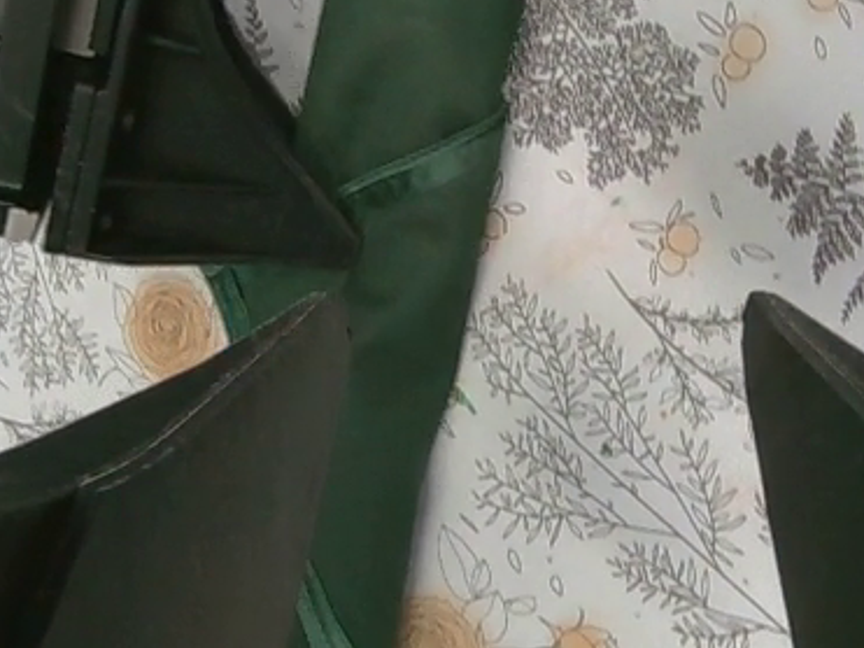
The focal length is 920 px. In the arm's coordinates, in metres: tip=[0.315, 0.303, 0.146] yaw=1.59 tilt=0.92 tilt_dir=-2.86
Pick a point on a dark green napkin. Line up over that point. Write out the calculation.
Dark green napkin: at (401, 110)
Spot straight below the gripper: (688, 262)
Offset right in the picture ≈ -0.080 m
Offset up in the picture ≈ 0.045 m
Picture right, in the arm's axes = (cos(yaw), sin(yaw)) = (cos(1.59), sin(1.59)) = (-0.019, 1.000)
Picture up, in the arm's axes = (-sin(yaw), cos(yaw)) = (-1.000, -0.019)
Move = offset right · picture right + offset up · picture up = -0.080 · (-0.019, 1.000) + 0.045 · (-1.000, -0.019) = (-0.043, -0.081) m
Goal = tip + move = (0.315, 0.303) + (-0.043, -0.081) = (0.272, 0.222) m
Distance to move = √((-0.043)² + (-0.081)²) = 0.092 m
Lined up before the move (within 0.02 m)? 0.092 ≥ 0.02, so no
